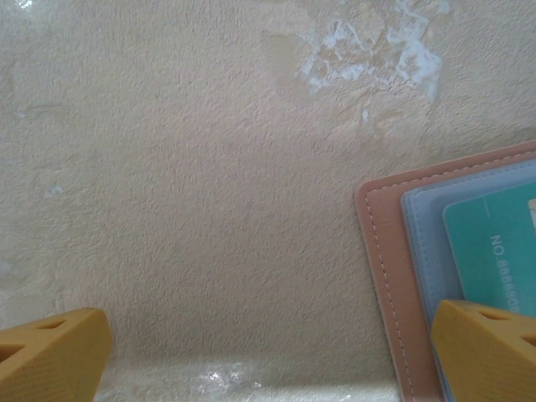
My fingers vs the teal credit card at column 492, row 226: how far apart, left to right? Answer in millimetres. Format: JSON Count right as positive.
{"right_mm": 62}
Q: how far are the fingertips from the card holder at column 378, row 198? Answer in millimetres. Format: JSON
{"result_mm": 48}
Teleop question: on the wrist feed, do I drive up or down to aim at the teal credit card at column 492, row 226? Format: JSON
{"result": "up"}
